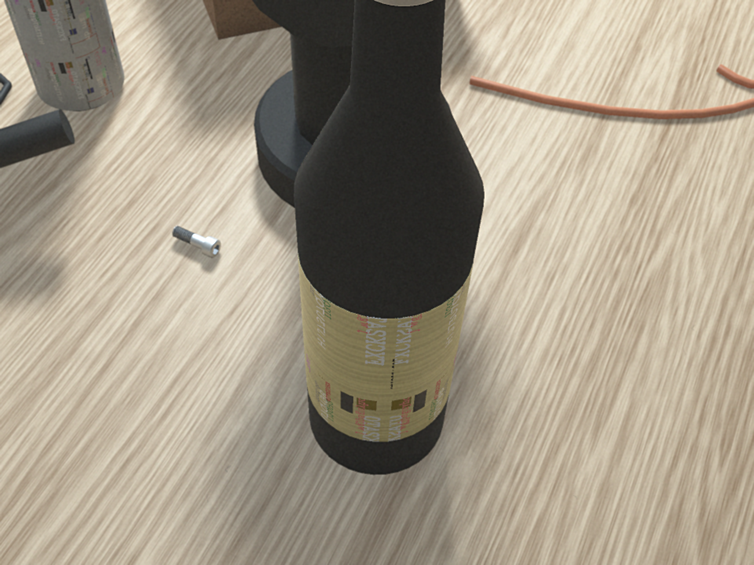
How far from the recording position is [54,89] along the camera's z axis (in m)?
0.62

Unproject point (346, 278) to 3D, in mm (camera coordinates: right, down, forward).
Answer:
(-12, -1, 352)

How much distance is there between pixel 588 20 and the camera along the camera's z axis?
72.5 centimetres

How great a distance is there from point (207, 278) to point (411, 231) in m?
0.26

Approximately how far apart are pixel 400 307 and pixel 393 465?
14.8 cm

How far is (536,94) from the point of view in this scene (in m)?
0.66

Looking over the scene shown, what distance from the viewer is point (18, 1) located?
0.57 meters

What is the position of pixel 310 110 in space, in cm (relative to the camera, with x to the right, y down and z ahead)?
(-4.1, -10.7, 56.1)

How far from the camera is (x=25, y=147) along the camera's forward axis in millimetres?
537

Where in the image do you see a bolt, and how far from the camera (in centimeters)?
(198, 241), 56.8 centimeters

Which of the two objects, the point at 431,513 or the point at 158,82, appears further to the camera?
the point at 158,82

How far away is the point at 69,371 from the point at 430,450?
0.692ft

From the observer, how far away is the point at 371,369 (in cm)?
40.0

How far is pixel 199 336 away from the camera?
0.54 metres

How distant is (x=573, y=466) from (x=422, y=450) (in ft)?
0.28

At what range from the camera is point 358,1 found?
0.28 m

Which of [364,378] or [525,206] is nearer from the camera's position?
[364,378]

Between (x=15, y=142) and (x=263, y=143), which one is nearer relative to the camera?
(x=15, y=142)
